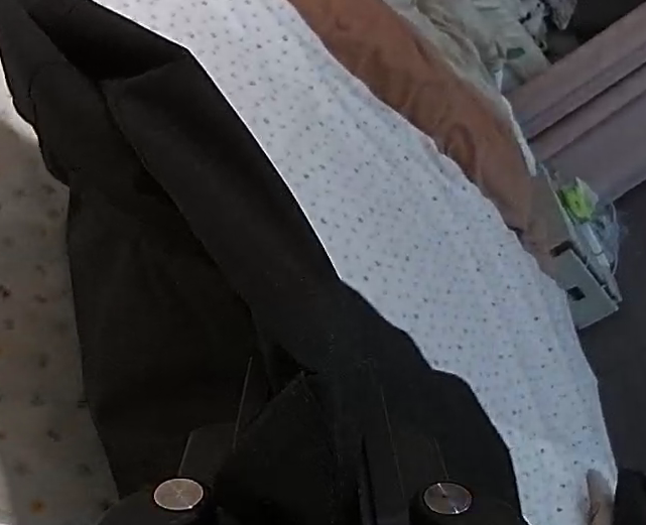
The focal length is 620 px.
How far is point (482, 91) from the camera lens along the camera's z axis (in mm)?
1188

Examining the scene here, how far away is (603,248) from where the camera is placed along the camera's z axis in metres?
1.967

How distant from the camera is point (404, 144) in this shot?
90.0 centimetres

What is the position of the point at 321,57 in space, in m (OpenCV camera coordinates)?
(-0.001, -0.279, 0.813)

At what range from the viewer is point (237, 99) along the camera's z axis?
609 millimetres

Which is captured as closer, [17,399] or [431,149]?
[17,399]

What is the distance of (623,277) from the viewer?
200.6 cm

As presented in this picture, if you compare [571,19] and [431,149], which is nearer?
[431,149]

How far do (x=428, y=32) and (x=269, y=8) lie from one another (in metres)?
0.529

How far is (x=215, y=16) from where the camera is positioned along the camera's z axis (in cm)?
66.8

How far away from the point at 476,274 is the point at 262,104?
0.416 metres

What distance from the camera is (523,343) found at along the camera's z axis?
904mm

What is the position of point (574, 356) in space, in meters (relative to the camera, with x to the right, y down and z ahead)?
(0.479, 0.184, 1.104)

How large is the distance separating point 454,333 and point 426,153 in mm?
330

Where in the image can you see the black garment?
[194,220]

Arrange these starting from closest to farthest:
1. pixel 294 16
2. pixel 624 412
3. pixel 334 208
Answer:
pixel 334 208 → pixel 294 16 → pixel 624 412

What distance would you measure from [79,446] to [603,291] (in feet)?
6.302

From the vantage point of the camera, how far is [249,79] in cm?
65.5
